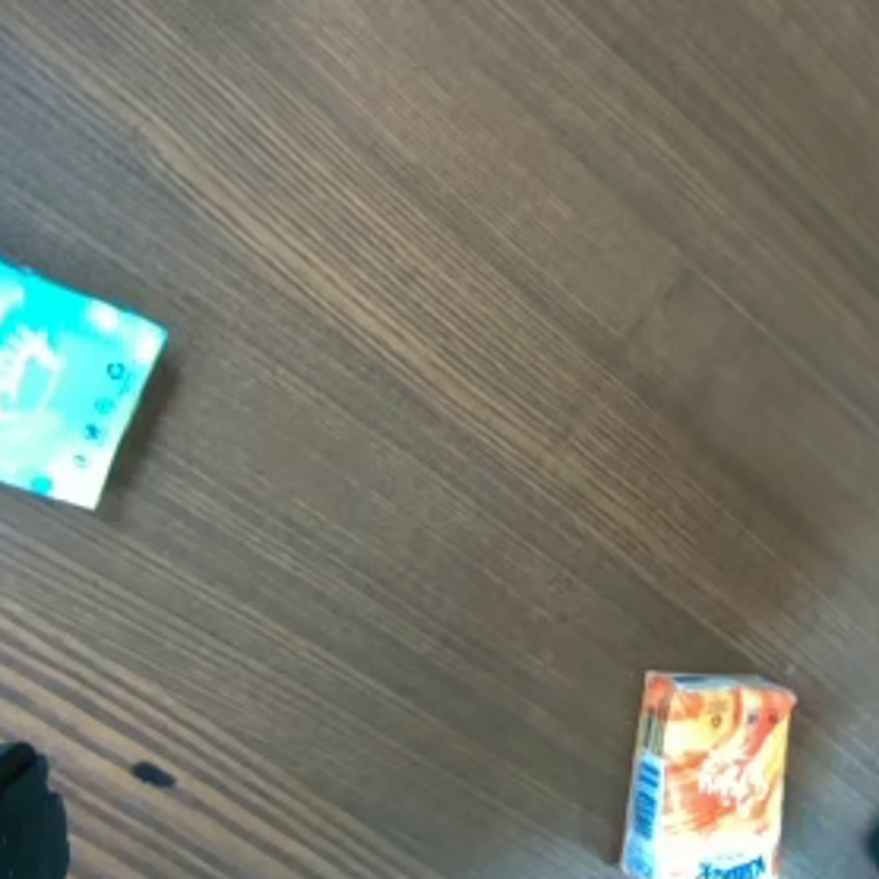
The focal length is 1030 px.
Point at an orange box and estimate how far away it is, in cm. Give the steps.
Position in the image: (703, 842)
Edges: (637, 781), (782, 794)
Apparent span = sqrt((782 - 637)**2 + (794 - 781)**2) = 146 px
Actual span ~ 5.3 cm
Distance from the camera = focal length * actual span / apparent span = 1030 * 5.3 / 146 = 37.4 cm
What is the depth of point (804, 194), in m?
0.405
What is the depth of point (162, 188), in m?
0.300
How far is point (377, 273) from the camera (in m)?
0.329
